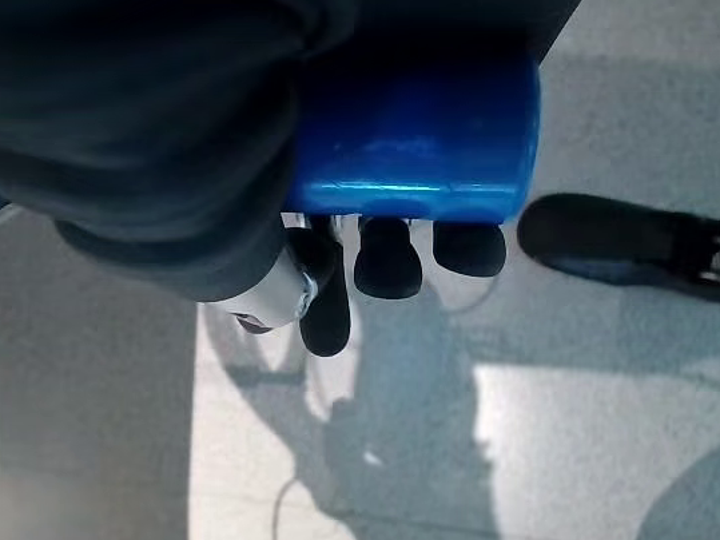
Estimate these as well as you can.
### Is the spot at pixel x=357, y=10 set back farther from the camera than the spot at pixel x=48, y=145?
Yes

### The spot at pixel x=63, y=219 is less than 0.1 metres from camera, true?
Yes

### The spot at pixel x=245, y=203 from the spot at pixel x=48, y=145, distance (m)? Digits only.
0.028

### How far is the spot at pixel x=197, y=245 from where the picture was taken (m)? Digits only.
0.066

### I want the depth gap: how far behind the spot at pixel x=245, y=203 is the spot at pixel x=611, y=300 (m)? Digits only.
0.308

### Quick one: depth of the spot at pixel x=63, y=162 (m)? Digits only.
0.051

